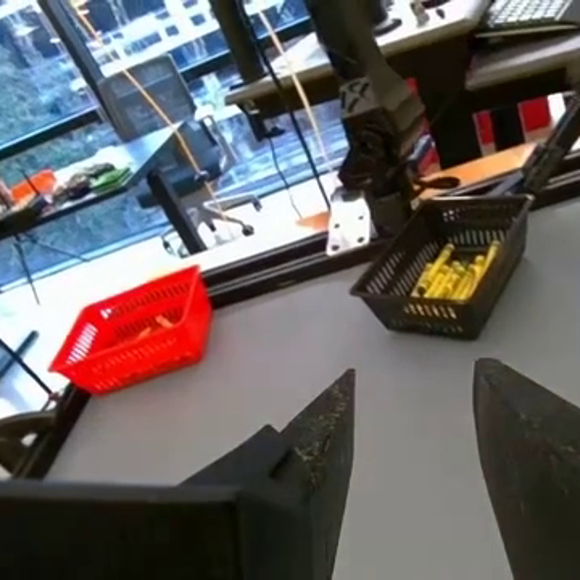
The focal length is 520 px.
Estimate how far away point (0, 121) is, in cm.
301.8
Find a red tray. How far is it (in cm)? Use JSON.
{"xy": [121, 347], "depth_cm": 50.9}
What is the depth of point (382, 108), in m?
0.480
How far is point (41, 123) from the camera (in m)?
3.037
